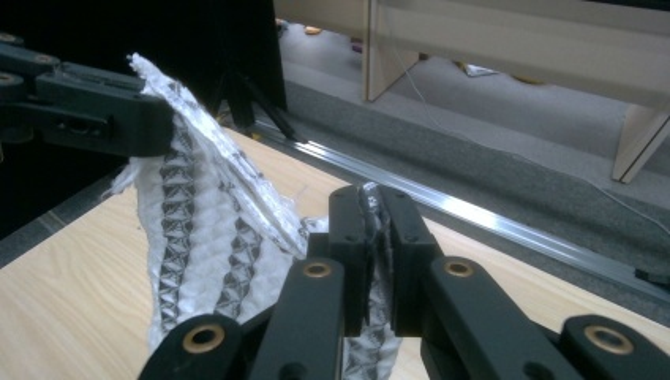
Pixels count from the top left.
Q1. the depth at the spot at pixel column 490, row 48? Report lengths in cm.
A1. Around 133.7 cm.

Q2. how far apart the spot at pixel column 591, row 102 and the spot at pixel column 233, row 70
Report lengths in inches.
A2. Around 69.5 in.

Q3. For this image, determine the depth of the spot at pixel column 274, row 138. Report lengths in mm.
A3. Around 1651 mm.

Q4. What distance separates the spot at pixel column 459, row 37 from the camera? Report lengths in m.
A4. Around 1.378 m.

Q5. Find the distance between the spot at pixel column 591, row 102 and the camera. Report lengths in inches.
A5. Around 68.2 in.

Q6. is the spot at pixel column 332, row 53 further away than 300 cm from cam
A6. No.

